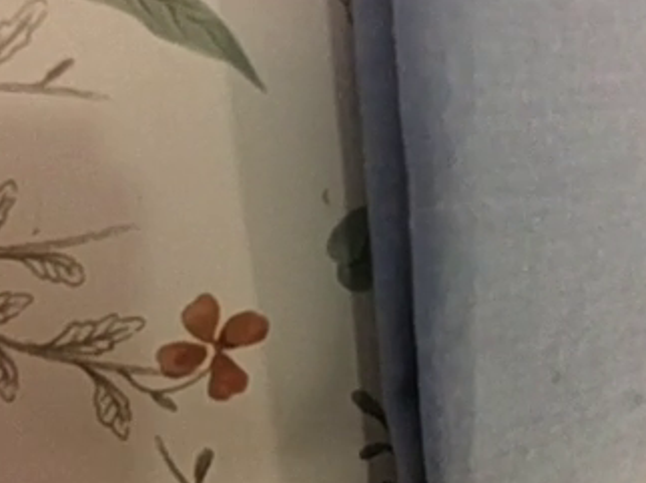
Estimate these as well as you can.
<question>the camera and the spot at pixel 269,171 more than 40 mm apart?</question>
<answer>Yes</answer>
<question>Looking at this photo, what's the depth of the spot at pixel 29,249, in millimetres? Number only.</question>
<answer>80</answer>
<question>Where along the depth axis is the spot at pixel 157,85, counting from the camera, in millimetres? Number only.</question>
<answer>84</answer>
<question>Let me check the distance from the spot at pixel 269,171 to the spot at pixel 297,9. Give it in millimetres. Number only.</question>
<answer>23</answer>
<question>So how far away from us is the spot at pixel 297,9 in this picture, in millimetres? Number only.</question>
<answer>91</answer>
<question>Estimate the camera's range to the spot at pixel 305,407. Give it in millimetres. Number only.</question>
<answer>99</answer>
